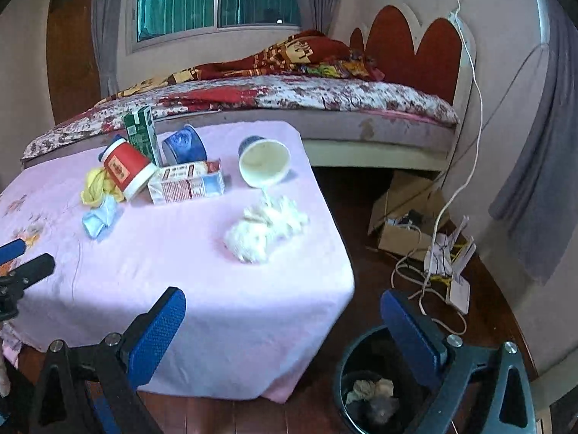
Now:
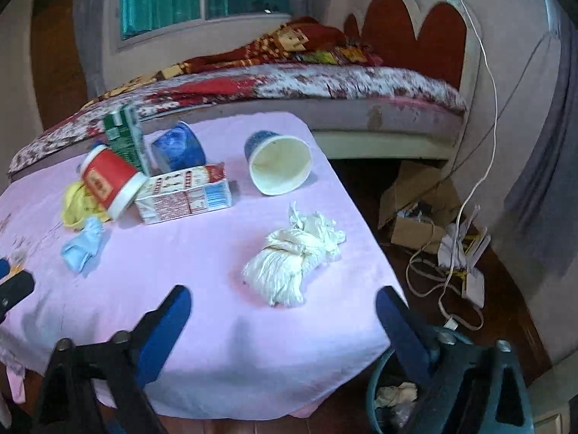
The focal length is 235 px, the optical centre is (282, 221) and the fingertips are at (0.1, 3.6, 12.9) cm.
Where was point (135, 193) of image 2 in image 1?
[146, 179]
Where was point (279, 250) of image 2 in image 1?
[250, 220]
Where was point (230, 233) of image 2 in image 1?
[220, 213]
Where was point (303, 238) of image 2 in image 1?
[269, 212]
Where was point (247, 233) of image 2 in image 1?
[232, 213]
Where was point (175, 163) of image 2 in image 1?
[181, 158]
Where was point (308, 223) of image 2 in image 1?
[276, 203]
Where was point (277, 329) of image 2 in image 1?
[244, 278]
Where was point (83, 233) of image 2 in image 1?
[100, 208]
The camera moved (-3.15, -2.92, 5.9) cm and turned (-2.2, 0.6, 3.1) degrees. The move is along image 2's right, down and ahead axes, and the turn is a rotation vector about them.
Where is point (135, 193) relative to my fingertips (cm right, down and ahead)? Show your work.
Same point in image 1: (146, 179)
Lens distortion: too large to triangulate
Estimated depth ≈ 23.2 cm
Right of the camera ≈ -17.1 cm
Down from the camera ≈ -3.2 cm
Offset = (right, down, depth) - fingertips = (-17.1, -3.2, 23.2) - (0.1, 3.6, 12.9) = (-17.2, -6.8, 10.3) cm
Between the fingers? no
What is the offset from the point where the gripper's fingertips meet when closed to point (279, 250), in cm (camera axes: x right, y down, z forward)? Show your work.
Same point in image 1: (250, 220)
Lens distortion: small
With the camera's turn undone = (250, 220) rotated by (2.2, -0.6, -3.1) degrees = (247, 213)
Shift in y = 213 - 250 = -37 px
Pixels from centre = 213 - 221 = -8 px
Depth = (focal length × move down - pixels from centre × move ahead) / shift = (235 × (-2.92) - (-8) × 5.9) / (-37) = (-686.2 - (-47.2)) / (-37) = -639 / (-37) = 17.3 cm
Right of the camera = (x - centre x) × depth / focal length = (279 - 282) × 17.3 / 235 = -0.2 cm
Down from the camera = (y - centre y) × depth / focal length = (250 - 221) × 17.3 / 235 = 2.1 cm
Offset = (right, down, depth) - fingertips = (-0.2, 2.1, 17.3) - (0.1, 3.6, 12.9) = (-0.3, -1.5, 4.4) cm
Between the fingers? no
